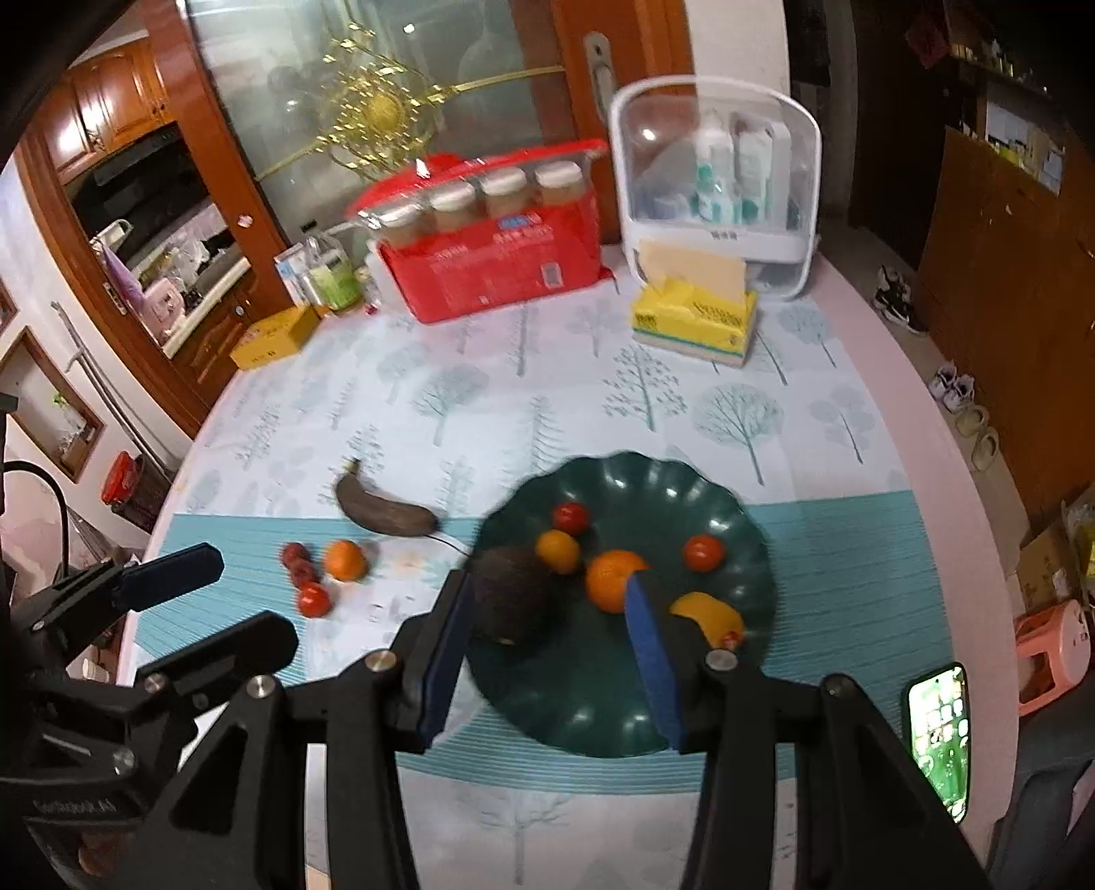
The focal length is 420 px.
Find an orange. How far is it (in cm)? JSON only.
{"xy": [610, 569], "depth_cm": 27.9}
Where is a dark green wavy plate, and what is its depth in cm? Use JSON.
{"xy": [568, 684], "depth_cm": 27.0}
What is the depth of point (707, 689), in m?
0.071
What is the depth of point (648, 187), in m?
0.414
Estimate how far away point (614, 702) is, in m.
0.256
